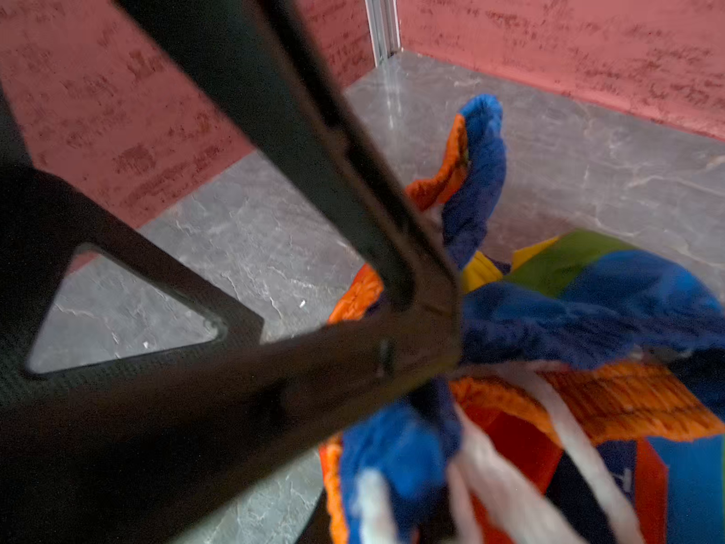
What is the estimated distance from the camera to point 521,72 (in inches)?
15.40

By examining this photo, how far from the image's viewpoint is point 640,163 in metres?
0.268

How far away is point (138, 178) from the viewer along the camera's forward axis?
1.352 feet

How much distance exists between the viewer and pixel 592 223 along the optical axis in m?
0.247

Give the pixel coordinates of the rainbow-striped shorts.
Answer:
(611, 330)

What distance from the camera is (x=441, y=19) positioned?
434 mm

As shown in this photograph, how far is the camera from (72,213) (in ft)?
0.321

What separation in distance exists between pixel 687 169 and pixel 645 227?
3.17 inches

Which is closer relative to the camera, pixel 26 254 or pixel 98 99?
pixel 26 254

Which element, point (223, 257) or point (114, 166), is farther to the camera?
point (114, 166)

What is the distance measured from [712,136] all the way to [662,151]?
0.161ft

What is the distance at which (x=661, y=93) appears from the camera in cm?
29.4

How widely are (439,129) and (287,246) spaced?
22.0 centimetres

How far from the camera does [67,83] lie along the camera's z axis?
13.10 inches

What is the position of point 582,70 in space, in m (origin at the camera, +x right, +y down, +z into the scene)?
(0.258, -0.220, 0.336)

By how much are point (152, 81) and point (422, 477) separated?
1.562 ft

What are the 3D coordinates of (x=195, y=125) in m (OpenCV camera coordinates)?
(-0.222, -0.185, 0.422)

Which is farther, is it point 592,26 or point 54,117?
point 54,117
